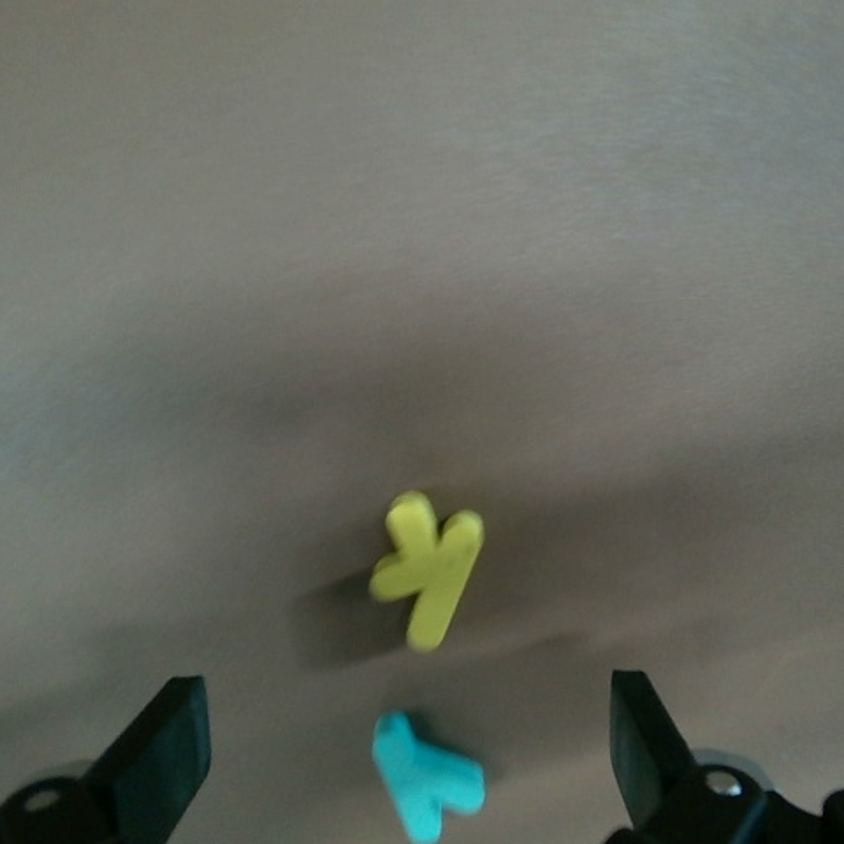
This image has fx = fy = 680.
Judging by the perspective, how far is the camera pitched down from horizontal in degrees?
76 degrees
